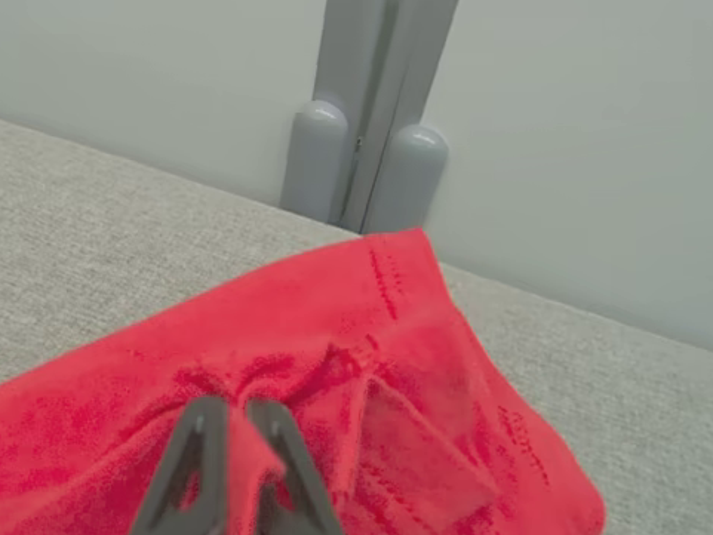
Depth estimate for the spot at column 203, row 320, please. In m, please.
0.188 m
Work out how far the spot at column 399, row 463 is from the camera's viewpoint. In m, please.
0.152 m
Depth estimate for the spot at column 587, row 79, please. In m, please.
0.476 m
How do the spot at column 166, row 528 and the spot at column 694, row 491 compare, which is closer to the camera?
the spot at column 166, row 528
Find which of the spot at column 24, row 191 and the spot at column 18, row 356 lies farther from the camera.
the spot at column 24, row 191
Report the point-to-point distance between the spot at column 18, row 356 and the spot at column 203, row 320. In m, please.
0.051 m
What's the as-the-crow-flies distance from the spot at column 694, row 491 to the spot at column 399, row 463? In m, please.
0.097 m
